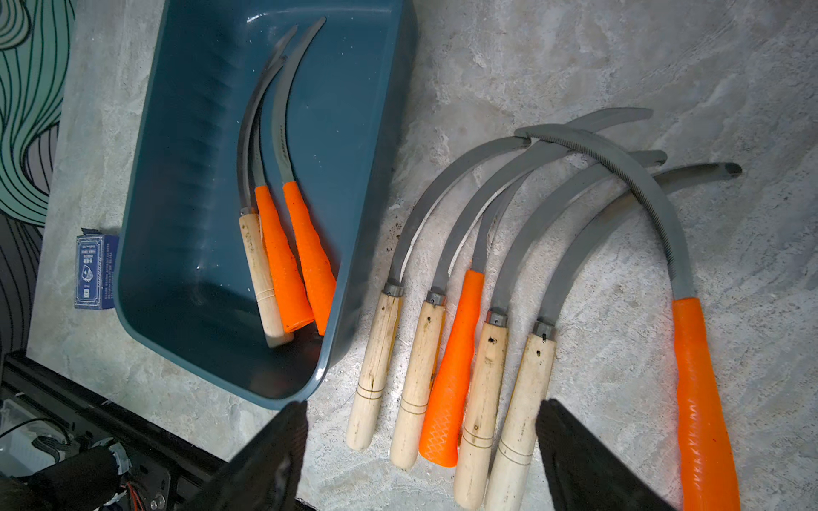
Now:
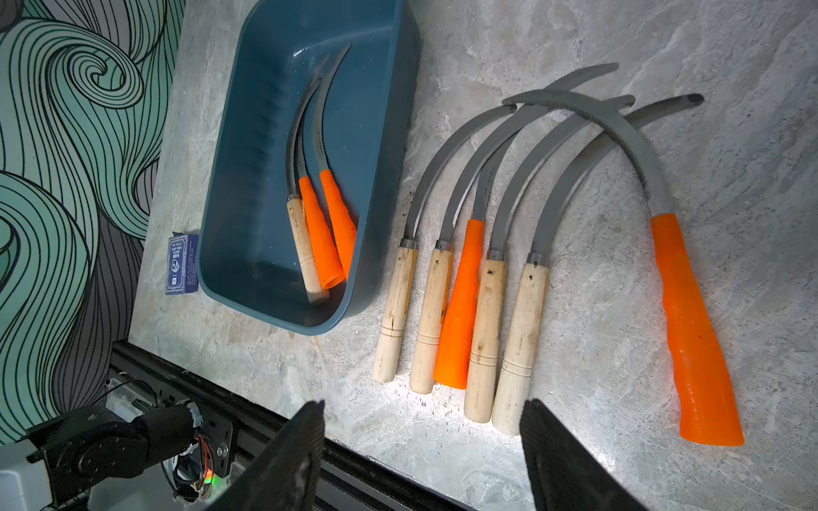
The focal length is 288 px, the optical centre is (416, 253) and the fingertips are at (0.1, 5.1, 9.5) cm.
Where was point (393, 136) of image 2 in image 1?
[381, 155]
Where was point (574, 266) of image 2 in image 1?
[582, 338]
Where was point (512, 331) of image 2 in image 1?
[513, 412]
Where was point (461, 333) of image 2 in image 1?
[453, 405]
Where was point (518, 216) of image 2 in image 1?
[524, 272]
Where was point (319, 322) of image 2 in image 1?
[283, 392]
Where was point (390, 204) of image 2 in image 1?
[373, 236]
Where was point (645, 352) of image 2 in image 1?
[650, 440]
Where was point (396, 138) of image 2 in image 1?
[383, 156]
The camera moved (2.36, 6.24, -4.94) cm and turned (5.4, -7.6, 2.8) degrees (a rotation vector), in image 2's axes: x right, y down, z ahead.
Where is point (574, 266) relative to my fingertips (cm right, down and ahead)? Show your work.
In image 1: (582, 338)
Lens distortion: small
Without the rotation = (582, 338) rotated by (-5.4, 7.6, -2.8) degrees = (650, 368)
Shift in y = 368 - 266 = 102 px
Pixels from centre = 368 - 253 = 115 px
Depth = (focal length · move down - pixels from centre · move ahead) / shift = (288 · 6.24 - 115 · (-4.94)) / 102 = (1797.12 - (-568.1)) / 102 = 2365.22 / 102 = 23.2 cm
Right of the camera = (x - centre x) · depth / focal length = (574 - 416) · 23.2 / 288 = 12.7 cm
Down from the camera = (y - centre y) · depth / focal length = (266 - 253) · 23.2 / 288 = 1.0 cm
From the fingertips = (right, down, depth) - fingertips = (12.7, 1.0, 23.2) - (0.1, 5.1, 9.5) = (12.6, -4.1, 13.7) cm
Between the fingers? no
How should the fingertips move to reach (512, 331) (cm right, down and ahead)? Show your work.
In image 1: (513, 412)
Lens distortion: small
Without the rotation = (513, 412) rotated by (-5.4, 7.6, -2.8) degrees = (575, 454)
Shift in y = 454 - 331 = 123 px
Pixels from centre = 454 - 253 = 201 px
Depth = (focal length · move down - pixels from centre · move ahead) / shift = (288 · 6.24 - 201 · (-4.94)) / 123 = (1797.12 - (-992.94)) / 123 = 2790.06 / 123 = 22.7 cm
Right of the camera ≈ 7.6 cm
Down from the camera ≈ 5.8 cm
From the fingertips = (right, down, depth) - fingertips = (7.6, 5.8, 22.7) - (0.1, 5.1, 9.5) = (7.5, 0.7, 13.2) cm
Between the fingers? no
